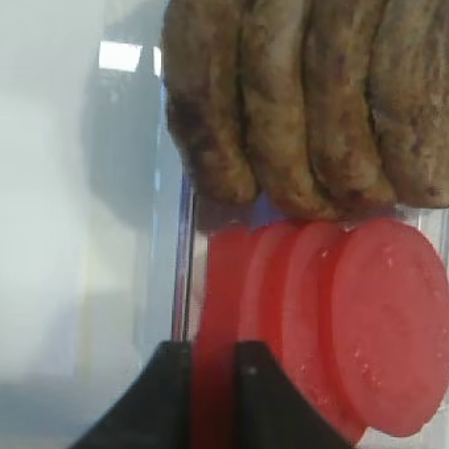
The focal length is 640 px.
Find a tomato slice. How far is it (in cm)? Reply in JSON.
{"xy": [388, 328], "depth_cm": 23.5}
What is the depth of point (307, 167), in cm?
20.3
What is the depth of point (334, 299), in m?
0.216
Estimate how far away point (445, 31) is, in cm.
21.7
